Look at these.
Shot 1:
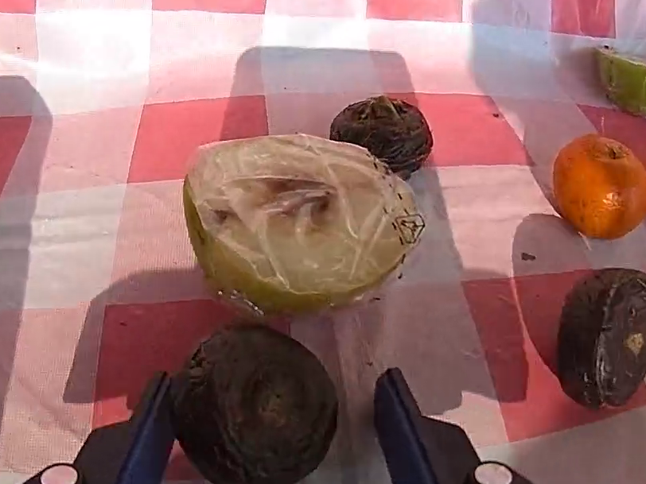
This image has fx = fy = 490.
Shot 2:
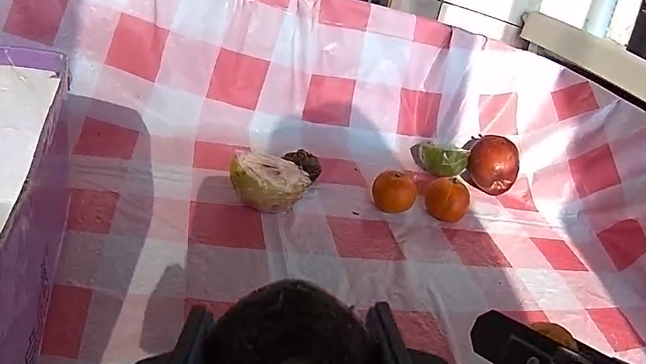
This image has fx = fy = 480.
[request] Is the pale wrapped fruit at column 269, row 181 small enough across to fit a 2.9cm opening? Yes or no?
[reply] No.
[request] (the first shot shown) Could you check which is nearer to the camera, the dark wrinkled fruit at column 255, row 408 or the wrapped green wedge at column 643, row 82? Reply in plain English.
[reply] It's the dark wrinkled fruit.
